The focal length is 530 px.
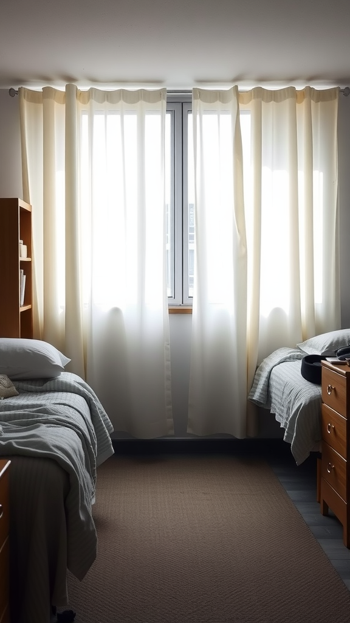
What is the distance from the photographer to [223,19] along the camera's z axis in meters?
2.68

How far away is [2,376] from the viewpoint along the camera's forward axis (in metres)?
2.48

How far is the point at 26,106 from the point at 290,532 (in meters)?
2.98

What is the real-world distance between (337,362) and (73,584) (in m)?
1.45

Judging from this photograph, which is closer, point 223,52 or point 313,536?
point 313,536

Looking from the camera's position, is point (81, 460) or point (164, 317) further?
point (164, 317)

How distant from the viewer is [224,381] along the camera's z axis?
359cm

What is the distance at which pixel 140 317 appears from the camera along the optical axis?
3529 mm

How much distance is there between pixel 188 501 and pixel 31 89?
2.81 meters

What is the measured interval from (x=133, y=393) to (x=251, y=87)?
2.21 meters

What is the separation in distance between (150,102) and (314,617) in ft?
9.92

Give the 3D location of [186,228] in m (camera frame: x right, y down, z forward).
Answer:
(0.08, -0.58, 3.73)

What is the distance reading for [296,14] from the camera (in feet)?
8.66

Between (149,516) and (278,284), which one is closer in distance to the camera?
(149,516)

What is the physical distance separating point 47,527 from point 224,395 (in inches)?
85.9

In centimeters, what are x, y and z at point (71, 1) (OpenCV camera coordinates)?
(-48, -145, 250)

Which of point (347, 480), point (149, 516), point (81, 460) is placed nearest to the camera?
point (81, 460)

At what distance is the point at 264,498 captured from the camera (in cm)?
286

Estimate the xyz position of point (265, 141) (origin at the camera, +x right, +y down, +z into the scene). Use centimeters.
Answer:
(61, -113, 357)

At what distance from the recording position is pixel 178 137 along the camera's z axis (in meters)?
3.71

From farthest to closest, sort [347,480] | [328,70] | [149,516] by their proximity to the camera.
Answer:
[328,70] → [149,516] → [347,480]

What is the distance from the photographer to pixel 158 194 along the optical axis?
354cm

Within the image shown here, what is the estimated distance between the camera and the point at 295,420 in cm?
257
